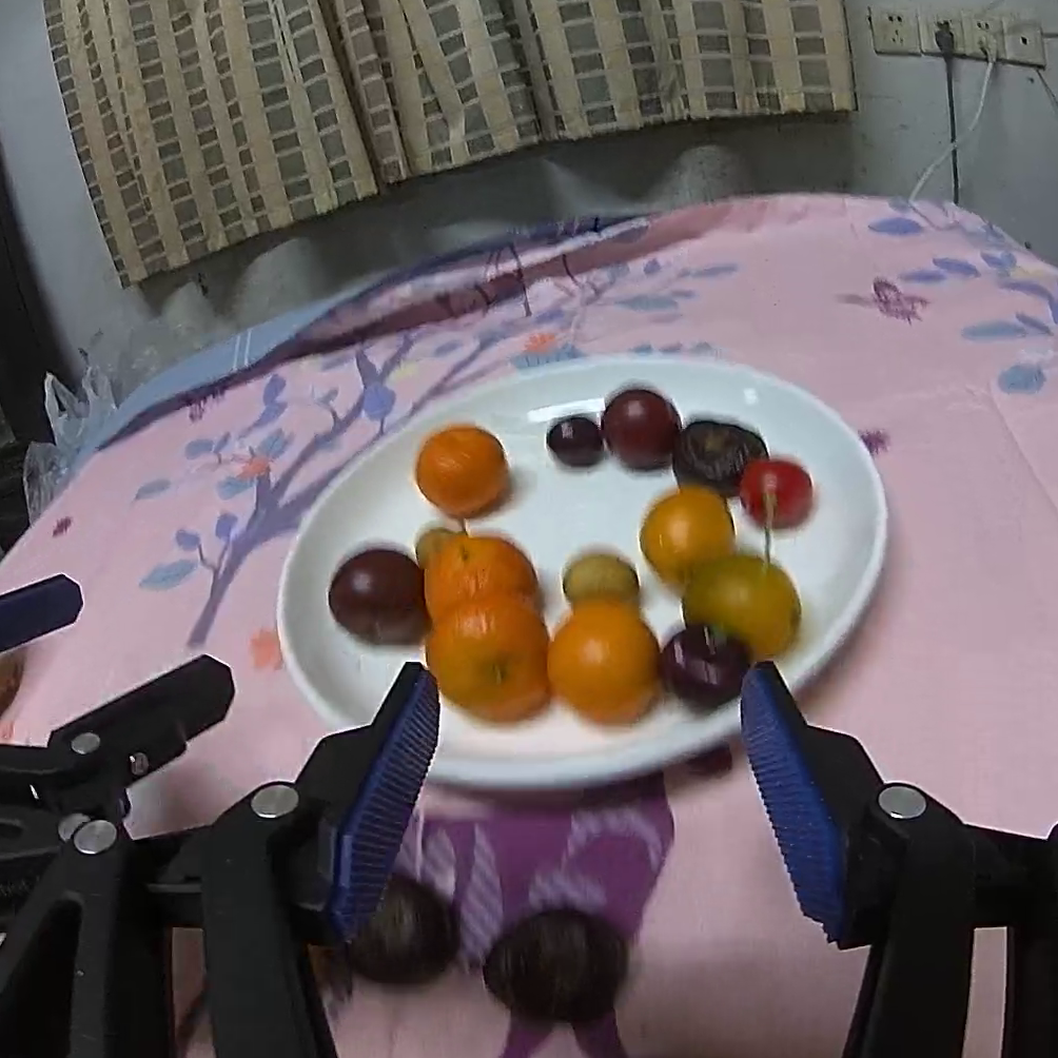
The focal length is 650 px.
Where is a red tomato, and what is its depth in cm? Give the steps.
Pixel: (778, 494)
Edge pixels: (739, 493), (814, 493)
Size in pixels = 814 - 739 = 75 px
Actual size: about 3.2 cm
Depth = focal length * actual size / size in pixels = 650 * 3.2 / 75 = 27.7 cm
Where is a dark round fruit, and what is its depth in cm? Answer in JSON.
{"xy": [562, 965], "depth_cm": 13.6}
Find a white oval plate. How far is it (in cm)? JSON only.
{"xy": [555, 513], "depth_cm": 31.1}
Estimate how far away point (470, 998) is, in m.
0.147
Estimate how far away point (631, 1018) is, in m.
0.136
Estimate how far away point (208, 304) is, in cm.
116.7
